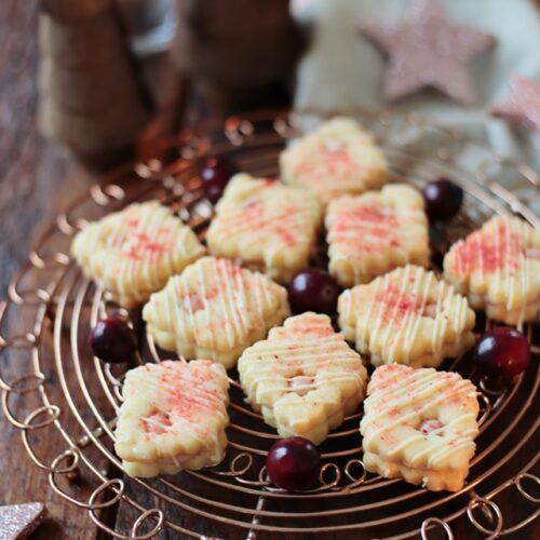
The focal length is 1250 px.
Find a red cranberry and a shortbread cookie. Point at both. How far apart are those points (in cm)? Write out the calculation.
Red cranberry: pixel (502, 352), depth ≈ 38.1 cm
Shortbread cookie: pixel (215, 311), depth ≈ 39.7 cm
Offset in the image plane ≈ 8.9 cm
Depth offset = 39.7 - 38.1 = 1.6 cm
Straight-line distance = sqrt(offset in the image plane^2 + depth offset^2) = sqrt(8.9^2 + 1.6^2) = 9.0 cm
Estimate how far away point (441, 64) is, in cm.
49.1
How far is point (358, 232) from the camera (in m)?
0.416
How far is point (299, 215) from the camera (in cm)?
42.6
